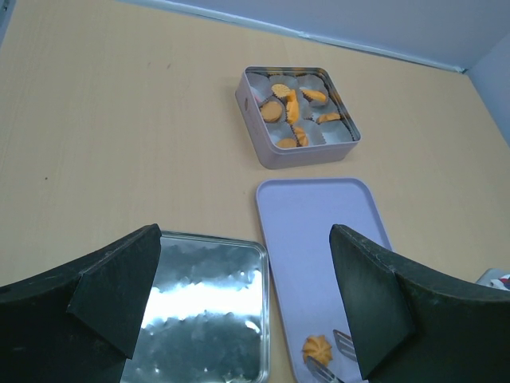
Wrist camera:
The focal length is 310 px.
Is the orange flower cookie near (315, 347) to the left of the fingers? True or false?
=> False
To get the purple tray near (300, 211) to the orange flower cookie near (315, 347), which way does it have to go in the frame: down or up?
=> Down
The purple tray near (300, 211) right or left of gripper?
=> Right
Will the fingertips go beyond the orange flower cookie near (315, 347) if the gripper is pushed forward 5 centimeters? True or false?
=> True
